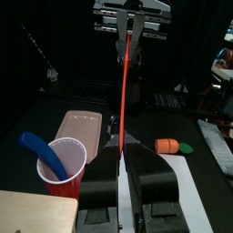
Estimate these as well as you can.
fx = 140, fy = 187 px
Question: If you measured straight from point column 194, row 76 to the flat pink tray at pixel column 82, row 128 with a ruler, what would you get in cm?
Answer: Approx. 69.3 cm

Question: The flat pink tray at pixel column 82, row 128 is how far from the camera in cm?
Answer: Approx. 57.0 cm

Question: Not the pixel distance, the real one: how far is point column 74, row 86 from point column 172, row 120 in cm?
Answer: Approx. 57.9 cm

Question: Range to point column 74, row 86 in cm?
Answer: Approx. 85.6 cm

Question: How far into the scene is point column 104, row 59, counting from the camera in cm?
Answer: Approx. 84.6 cm

